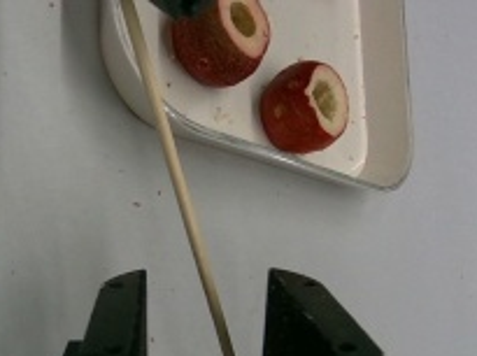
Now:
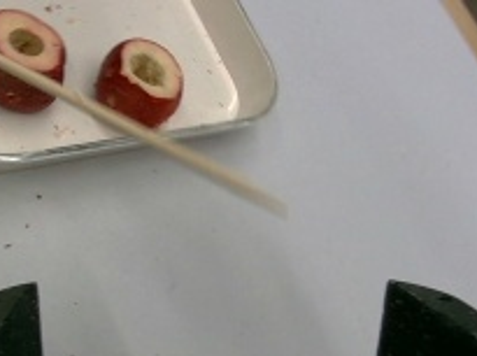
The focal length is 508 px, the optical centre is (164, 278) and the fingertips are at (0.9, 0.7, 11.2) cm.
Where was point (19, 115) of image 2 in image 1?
[194, 82]
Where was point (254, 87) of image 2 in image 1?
[387, 157]
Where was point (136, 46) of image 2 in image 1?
[325, 72]
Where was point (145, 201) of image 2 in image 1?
[260, 217]
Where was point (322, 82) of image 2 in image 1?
[430, 179]
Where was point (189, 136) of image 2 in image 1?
[328, 178]
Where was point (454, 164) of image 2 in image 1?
out of view
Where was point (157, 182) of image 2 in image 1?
[276, 204]
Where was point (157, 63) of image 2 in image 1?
[332, 97]
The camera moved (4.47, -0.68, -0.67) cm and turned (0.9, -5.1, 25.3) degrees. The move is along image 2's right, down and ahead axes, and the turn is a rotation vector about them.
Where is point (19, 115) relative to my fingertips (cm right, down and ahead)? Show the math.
Same point in image 1: (194, 82)
Lens distortion: small
Corrected for the turn = (194, 82) rotated by (-0.9, 5.1, -25.3) degrees = (153, 87)
Shift in x = 153 − 19 = 134 px
Pixels from centre = 153 − 164 = -11 px
Depth = (focal length × move right − pixels from centre × move ahead) ÷ shift = (508 × 4.47 − (-11) × (-0.67)) ÷ 134 = (2270.76 − 7.37) ÷ 134 = 2263.39 ÷ 134 = 16.9 cm
Right of the camera = (x − centre x) × depth ÷ focal length = (19 − 164) × 16.9 ÷ 508 = -4.8 cm
Down from the camera = (y − centre y) × depth ÷ focal length = (115 − 278) × 16.9 ÷ 508 = -5.4 cm
Offset = (right, down, depth) − fingertips = (-4.8, -5.4, 16.9) − (0.9, 0.7, 11.2) = (-5.7, -6.1, 5.7) cm
Is that point where the fingertips would close? no
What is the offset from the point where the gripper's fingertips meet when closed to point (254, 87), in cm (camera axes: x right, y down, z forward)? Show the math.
Same point in image 1: (387, 157)
Lens distortion: small
Corrected for the turn = (387, 157) rotated by (-0.9, 5.1, -25.3) degrees = (365, 64)
Shift in x = 365 − 254 = 111 px
Pixels from centre = 365 − 164 = 201 px
Depth = (focal length × move right − pixels from centre × move ahead) ÷ shift = (508 × 4.47 − 201 × (-0.67)) ÷ 111 = (2270.76 − (-134.67)) ÷ 111 = 2405.43 ÷ 111 = 21.7 cm
Right of the camera = (x − centre x) × depth ÷ focal length = (254 − 164) × 21.7 ÷ 508 = 3.8 cm
Down from the camera = (y − centre y) × depth ÷ focal length = (87 − 278) × 21.7 ÷ 508 = -8.2 cm
Offset = (right, down, depth) − fingertips = (3.8, -8.2, 21.7) − (0.9, 0.7, 11.2) = (2.9, -8.9, 10.5) cm
Is that point where the fingertips would close? no
